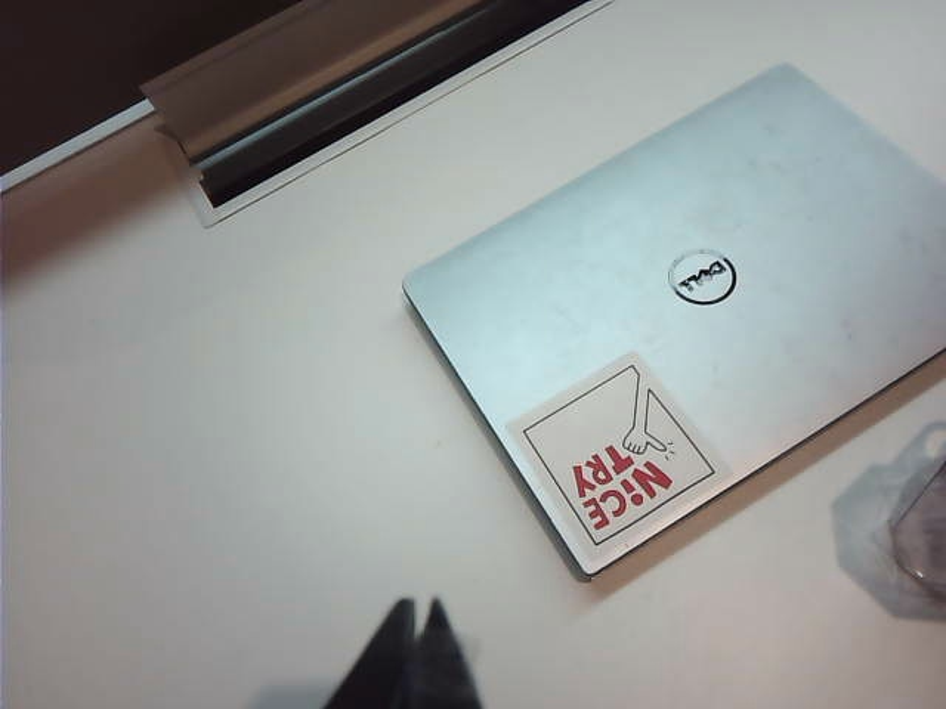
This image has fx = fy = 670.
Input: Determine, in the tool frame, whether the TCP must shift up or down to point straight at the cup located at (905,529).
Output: down
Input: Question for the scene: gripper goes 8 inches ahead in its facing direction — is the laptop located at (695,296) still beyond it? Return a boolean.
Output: true
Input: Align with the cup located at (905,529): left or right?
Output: right
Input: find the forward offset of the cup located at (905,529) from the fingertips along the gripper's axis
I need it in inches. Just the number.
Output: 8.1
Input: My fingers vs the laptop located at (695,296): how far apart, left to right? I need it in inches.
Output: right: 5.3
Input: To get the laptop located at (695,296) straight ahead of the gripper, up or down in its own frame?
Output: down
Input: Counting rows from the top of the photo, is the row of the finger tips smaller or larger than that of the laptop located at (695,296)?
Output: larger
